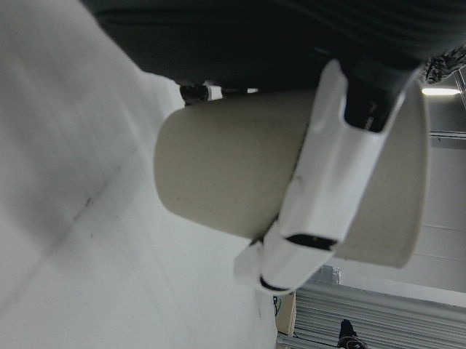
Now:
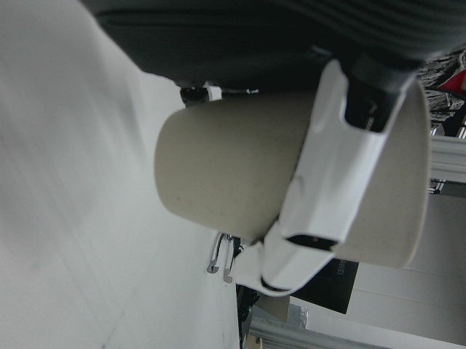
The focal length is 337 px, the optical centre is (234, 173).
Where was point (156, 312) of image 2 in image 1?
hidden
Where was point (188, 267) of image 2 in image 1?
hidden
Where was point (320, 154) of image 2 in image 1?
moved
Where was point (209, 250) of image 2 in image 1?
hidden
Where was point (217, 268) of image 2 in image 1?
hidden
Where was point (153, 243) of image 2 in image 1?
[159, 101]
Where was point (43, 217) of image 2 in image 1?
out of view
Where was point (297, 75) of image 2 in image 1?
on the gripper
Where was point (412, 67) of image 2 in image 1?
on the gripper
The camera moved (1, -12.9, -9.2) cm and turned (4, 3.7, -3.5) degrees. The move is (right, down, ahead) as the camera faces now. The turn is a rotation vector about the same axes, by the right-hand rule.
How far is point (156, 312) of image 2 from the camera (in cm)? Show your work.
Same point in image 1: hidden, so can't triangulate
Estimated depth ~ 42.4 cm
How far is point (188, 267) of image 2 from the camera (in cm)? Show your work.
Same point in image 1: hidden, so can't triangulate
Estimated depth ~ 52.6 cm
